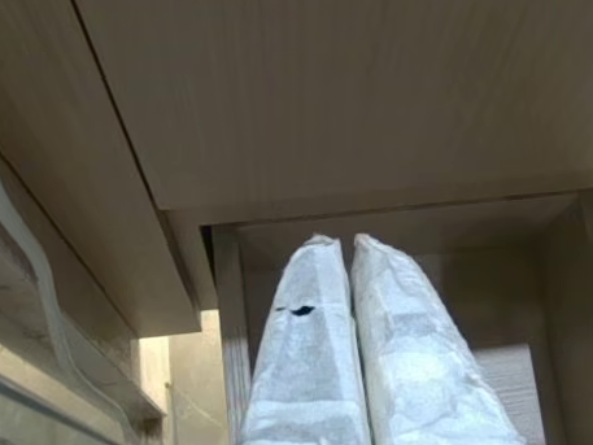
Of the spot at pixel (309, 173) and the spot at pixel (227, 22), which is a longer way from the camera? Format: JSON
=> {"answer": "spot at pixel (309, 173)"}
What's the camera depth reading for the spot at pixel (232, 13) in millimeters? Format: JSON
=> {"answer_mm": 194}
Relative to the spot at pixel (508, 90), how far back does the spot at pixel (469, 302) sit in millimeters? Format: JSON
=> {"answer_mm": 172}
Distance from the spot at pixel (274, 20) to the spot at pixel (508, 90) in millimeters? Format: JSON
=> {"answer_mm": 80}
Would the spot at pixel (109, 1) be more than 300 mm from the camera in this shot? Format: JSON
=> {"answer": false}
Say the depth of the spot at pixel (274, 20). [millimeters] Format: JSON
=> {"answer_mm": 198}
